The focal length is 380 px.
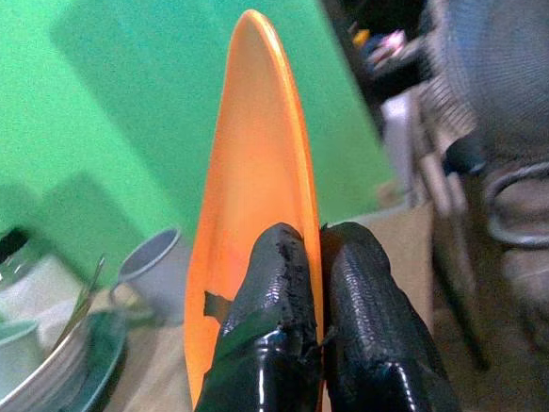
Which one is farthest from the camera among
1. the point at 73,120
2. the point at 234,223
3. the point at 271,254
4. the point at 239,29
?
the point at 73,120

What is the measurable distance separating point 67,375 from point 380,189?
35.5 centimetres

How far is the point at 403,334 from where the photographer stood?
6.0cm

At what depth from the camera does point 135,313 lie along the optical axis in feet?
1.62

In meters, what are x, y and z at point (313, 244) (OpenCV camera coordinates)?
(0.008, 0.008, 0.080)

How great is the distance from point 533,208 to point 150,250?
0.64 m

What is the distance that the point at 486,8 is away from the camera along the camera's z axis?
0.51 metres

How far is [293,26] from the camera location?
0.32 metres

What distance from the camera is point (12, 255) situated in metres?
0.56

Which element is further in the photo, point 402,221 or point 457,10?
point 457,10

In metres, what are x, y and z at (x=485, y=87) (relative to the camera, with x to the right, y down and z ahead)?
(0.311, -0.175, 0.552)

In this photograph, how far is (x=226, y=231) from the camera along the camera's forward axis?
238 millimetres

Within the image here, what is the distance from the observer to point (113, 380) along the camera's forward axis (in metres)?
0.39

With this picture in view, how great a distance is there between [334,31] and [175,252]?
0.843 ft

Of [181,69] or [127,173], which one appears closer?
[181,69]

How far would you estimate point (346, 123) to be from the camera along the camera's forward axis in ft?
1.15
